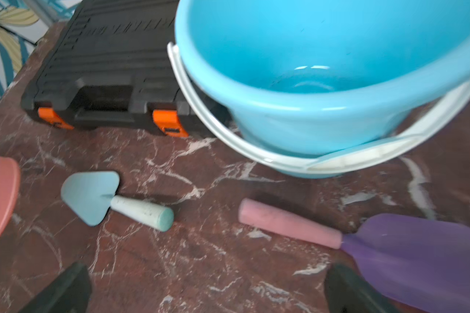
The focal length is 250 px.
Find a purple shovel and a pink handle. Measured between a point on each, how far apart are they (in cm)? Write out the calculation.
Purple shovel: at (417, 258), depth ≈ 22.3 cm
Pink handle: at (259, 215), depth ≈ 26.2 cm
Difference in the image plane ≈ 13.7 cm
Depth difference = 26.2 - 22.3 = 3.9 cm
Distance = √(difference in the image plane² + depth difference²) = √(13.7² + 3.9²) = 14.2 cm
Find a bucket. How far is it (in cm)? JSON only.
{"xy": [340, 21], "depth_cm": 29.0}
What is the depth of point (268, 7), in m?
0.291
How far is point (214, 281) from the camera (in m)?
0.274
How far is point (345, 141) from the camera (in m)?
0.170
